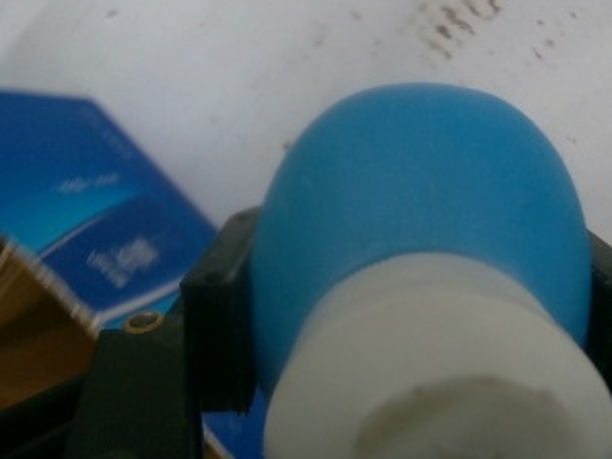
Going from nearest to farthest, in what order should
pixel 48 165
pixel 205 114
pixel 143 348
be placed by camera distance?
pixel 143 348 → pixel 48 165 → pixel 205 114

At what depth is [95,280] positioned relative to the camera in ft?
0.724

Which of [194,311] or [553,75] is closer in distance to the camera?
[194,311]

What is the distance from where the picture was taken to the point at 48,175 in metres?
0.248

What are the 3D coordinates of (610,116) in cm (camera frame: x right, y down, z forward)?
(21.1, -7.9, 28.6)

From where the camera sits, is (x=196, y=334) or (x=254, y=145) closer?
(x=196, y=334)

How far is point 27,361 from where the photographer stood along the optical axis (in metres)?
0.279

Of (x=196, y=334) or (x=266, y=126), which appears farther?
(x=266, y=126)

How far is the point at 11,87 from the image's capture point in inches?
14.08

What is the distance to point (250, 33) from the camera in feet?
1.037

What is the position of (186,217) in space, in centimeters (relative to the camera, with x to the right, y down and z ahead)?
(-8.4, -0.9, 33.0)

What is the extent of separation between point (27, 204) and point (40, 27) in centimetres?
19.2

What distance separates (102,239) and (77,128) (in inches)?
3.94

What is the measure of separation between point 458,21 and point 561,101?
9.0 cm

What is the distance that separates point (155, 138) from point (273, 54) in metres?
0.109

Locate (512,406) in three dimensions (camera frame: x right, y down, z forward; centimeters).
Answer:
(2.2, 1.9, 4.6)

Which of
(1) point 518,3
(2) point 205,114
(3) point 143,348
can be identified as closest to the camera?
(3) point 143,348

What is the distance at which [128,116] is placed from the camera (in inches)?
13.66

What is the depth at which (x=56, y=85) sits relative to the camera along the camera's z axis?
1.152 feet

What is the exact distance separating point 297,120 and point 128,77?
0.128m

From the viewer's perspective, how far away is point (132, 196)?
0.295 m

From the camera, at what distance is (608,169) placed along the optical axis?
29.5cm

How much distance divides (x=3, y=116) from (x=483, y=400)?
0.937 feet
